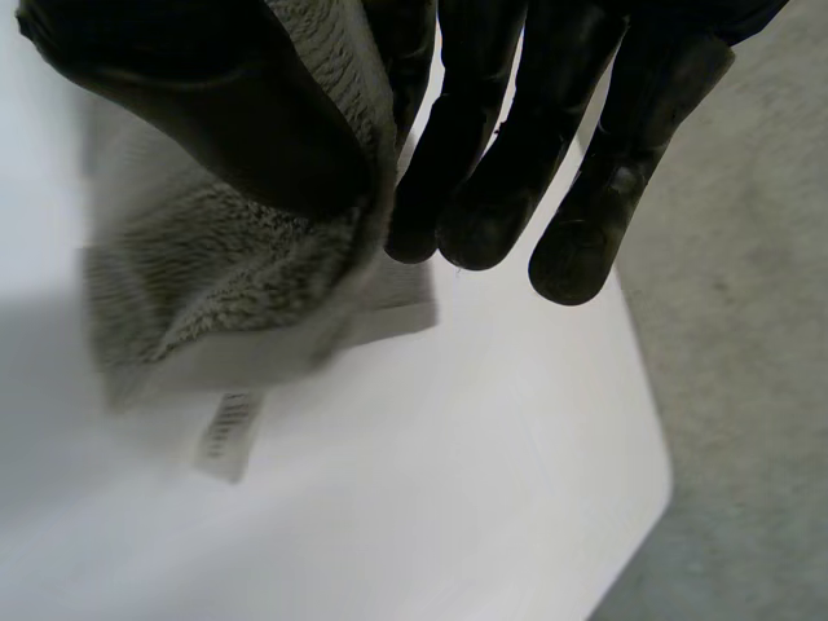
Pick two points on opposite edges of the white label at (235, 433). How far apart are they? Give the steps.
True span: about 2.5 cm
Edge pixels: (208, 426), (254, 439)
Span in pixels = sqrt((254 - 208)^2 + (439 - 426)^2) = 48 px
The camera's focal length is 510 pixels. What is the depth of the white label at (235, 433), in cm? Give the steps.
Distance from the camera = focal length * true span / span in pixels = 510 * 2.5 / 48 = 26.6 cm
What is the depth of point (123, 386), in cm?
23.5
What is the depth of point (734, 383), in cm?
56.7
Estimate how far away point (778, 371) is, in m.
0.537
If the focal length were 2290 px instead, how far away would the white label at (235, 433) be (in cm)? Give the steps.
Distance from the camera = focal length * true span / span in pixels = 2290 * 2.5 / 48 = 119.3 cm
